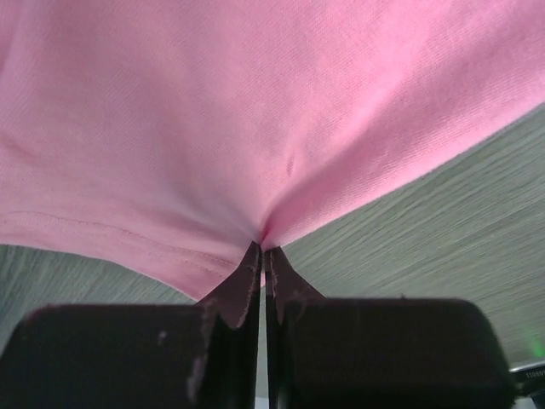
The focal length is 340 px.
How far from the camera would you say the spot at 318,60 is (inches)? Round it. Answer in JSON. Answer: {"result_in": 3}
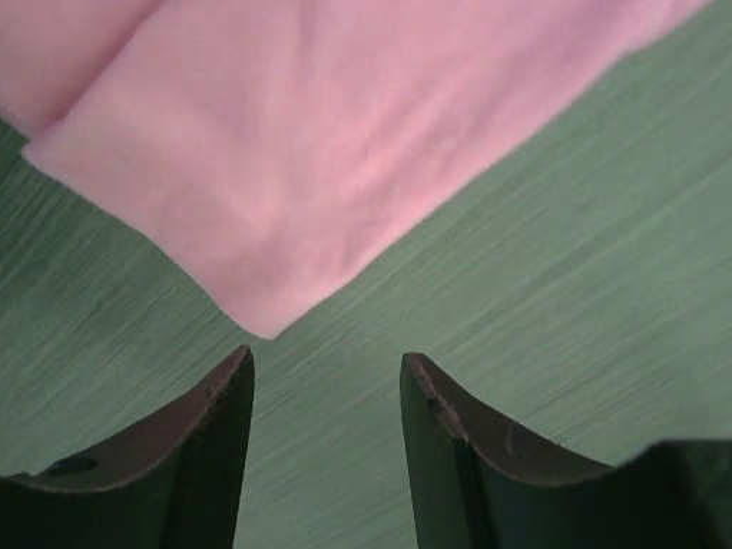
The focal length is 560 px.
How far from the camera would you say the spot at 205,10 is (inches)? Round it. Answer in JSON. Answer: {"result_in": 7}
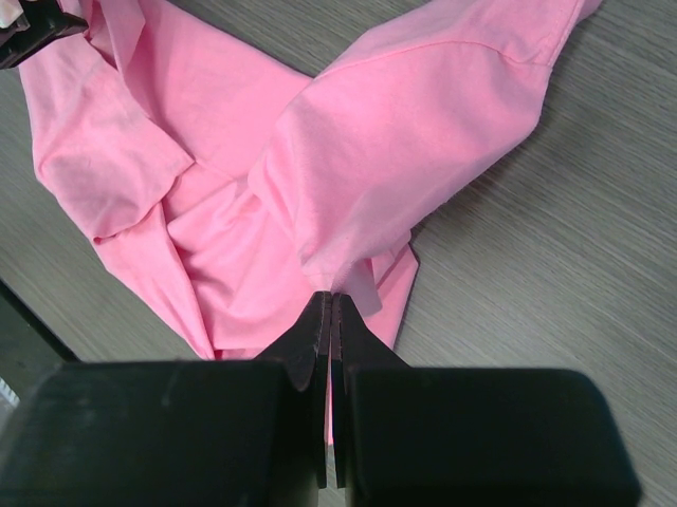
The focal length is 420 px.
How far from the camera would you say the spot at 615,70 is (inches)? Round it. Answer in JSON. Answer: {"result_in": 9}
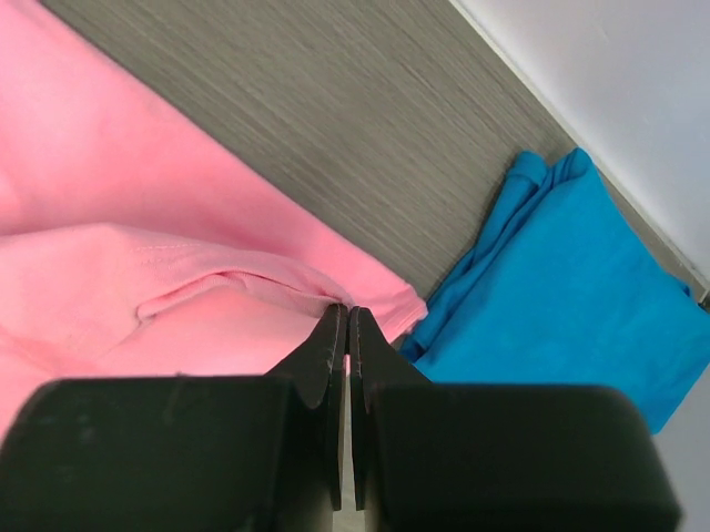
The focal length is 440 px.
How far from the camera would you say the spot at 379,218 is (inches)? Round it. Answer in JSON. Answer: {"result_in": 12}
